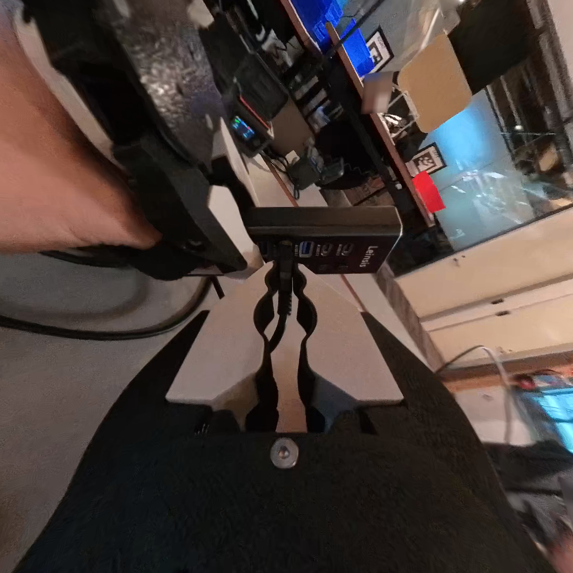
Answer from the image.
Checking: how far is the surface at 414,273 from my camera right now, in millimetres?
It's roughly 3934 millimetres from the lens.
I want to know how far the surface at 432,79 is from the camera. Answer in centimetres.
It's 118.2 centimetres away.
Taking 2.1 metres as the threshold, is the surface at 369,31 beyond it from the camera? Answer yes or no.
Yes.
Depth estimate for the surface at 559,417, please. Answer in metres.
The camera is 3.775 metres from the surface at 559,417.
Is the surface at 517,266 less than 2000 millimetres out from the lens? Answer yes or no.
No.
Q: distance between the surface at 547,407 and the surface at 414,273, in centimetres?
About 303.8 centimetres apart.
